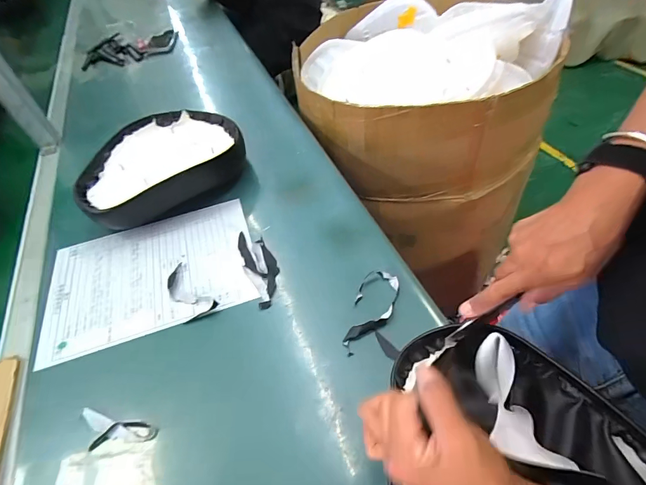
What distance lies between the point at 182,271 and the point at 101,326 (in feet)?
0.399

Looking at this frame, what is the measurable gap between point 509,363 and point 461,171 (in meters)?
0.535

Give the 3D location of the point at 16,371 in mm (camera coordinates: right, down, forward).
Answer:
(-371, 156, 440)

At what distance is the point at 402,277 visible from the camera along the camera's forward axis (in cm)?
47.9

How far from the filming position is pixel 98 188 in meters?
0.594

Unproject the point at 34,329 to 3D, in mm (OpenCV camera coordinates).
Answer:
(-385, 116, 486)

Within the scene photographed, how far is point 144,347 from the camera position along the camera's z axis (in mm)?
454

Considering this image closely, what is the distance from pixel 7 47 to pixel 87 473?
2050 mm

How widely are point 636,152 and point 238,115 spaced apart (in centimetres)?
69.2

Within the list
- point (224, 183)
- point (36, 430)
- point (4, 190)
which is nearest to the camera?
point (36, 430)

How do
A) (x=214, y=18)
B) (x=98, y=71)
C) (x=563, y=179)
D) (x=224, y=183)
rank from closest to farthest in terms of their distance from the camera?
(x=224, y=183)
(x=98, y=71)
(x=214, y=18)
(x=563, y=179)

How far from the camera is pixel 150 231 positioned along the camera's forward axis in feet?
1.928

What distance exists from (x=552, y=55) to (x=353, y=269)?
82.8 cm

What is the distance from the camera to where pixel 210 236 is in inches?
22.53

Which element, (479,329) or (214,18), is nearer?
(479,329)

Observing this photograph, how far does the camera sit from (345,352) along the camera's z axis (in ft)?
1.395

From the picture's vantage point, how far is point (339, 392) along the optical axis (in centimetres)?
39.9

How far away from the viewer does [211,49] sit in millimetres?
1020

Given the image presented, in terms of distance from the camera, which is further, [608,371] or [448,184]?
[448,184]

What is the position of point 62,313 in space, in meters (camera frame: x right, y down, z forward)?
(-0.358, 0.097, 0.500)

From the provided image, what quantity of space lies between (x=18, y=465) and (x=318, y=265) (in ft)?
1.296

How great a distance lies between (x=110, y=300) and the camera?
0.505 meters
